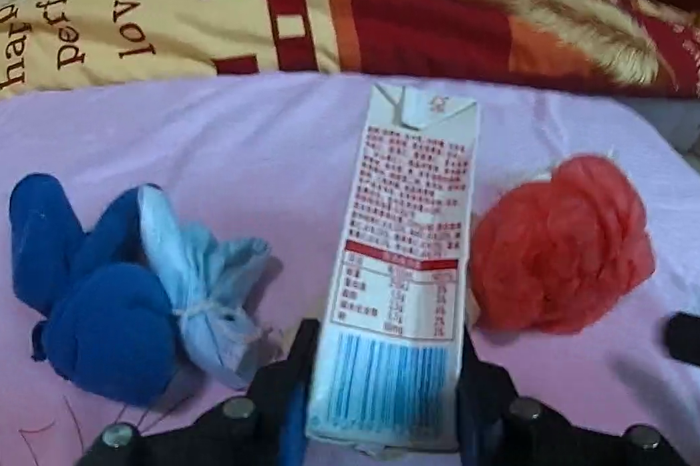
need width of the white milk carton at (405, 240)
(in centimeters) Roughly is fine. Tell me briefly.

Around 3cm across.

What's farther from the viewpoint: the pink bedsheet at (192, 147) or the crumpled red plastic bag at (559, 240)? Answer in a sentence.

The pink bedsheet is more distant.

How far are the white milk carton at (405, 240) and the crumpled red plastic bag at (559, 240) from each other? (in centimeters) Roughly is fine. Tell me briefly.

Looks like 7cm.

